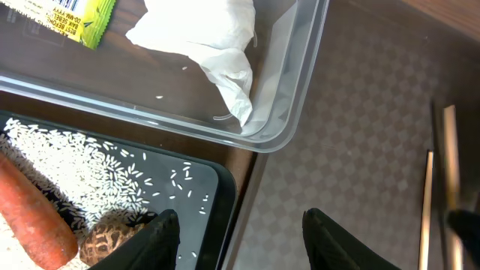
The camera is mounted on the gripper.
Distance from the fingertips to the carrot: 6.7 inches.
